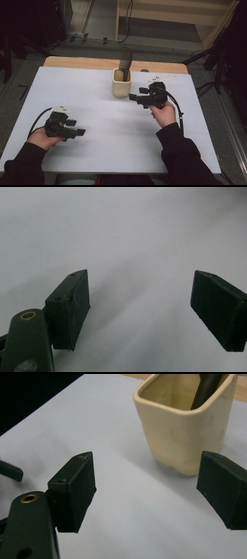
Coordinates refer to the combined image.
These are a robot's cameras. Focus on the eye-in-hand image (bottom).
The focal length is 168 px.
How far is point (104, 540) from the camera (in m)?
0.209
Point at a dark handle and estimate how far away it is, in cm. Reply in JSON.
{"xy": [206, 388], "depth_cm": 17.0}
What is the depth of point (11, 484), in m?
0.315
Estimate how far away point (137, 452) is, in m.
0.275
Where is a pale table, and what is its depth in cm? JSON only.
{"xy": [126, 527], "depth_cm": 21.1}
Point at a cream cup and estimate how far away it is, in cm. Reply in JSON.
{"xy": [181, 432], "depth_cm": 15.8}
